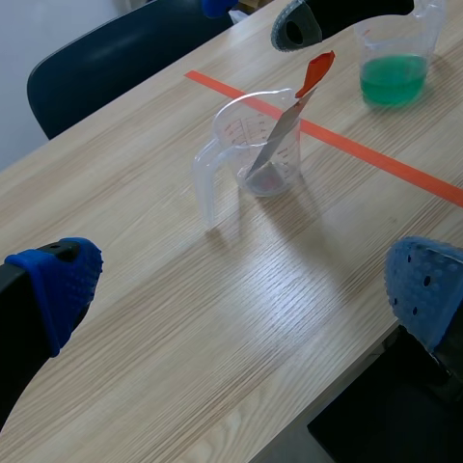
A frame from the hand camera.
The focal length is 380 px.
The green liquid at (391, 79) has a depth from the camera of 44.5 cm.
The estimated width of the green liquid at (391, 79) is 7.2 cm.
